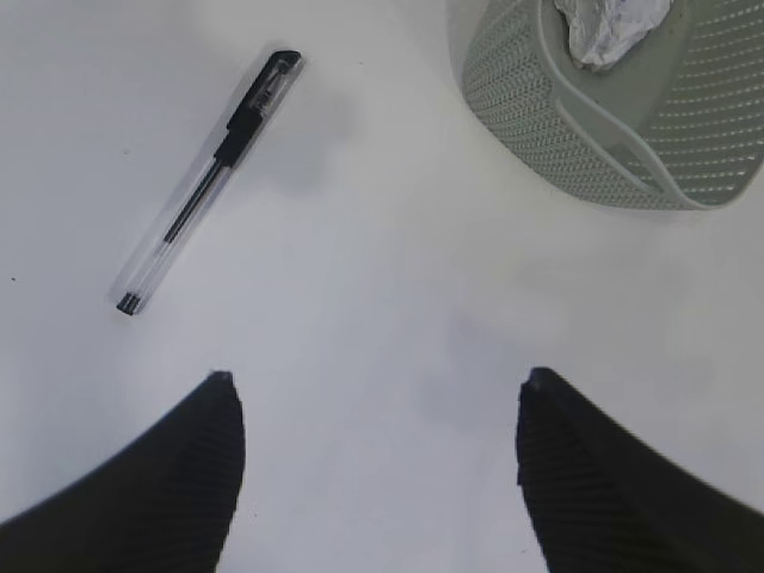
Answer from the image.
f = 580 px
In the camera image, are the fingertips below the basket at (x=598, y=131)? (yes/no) Yes.
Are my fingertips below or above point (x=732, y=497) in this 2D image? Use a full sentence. In the 2D image, the fingertips are above point (x=732, y=497).
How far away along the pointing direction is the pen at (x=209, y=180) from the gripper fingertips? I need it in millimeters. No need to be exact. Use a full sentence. The pen at (x=209, y=180) lies ahead of the gripper tips, along the gripper axis, by 176 millimeters.
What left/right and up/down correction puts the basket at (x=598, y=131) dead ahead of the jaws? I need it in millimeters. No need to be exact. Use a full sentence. In the plane normal to the approach direction, the tool must move to align with the basket at (x=598, y=131) by 101 millimeters right and 18 millimeters up.
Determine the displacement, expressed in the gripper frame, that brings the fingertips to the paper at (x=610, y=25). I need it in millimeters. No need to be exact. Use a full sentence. Your fingertips get to the paper at (x=610, y=25) if you move the hand 140 millimeters right, 57 millimeters up and 267 millimeters forward.
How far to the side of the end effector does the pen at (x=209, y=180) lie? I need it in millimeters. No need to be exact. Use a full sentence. Seen from the wrist camera, the pen at (x=209, y=180) is offset from the fingertips by 78 millimeters left.
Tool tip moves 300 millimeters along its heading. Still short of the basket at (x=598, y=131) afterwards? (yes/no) no
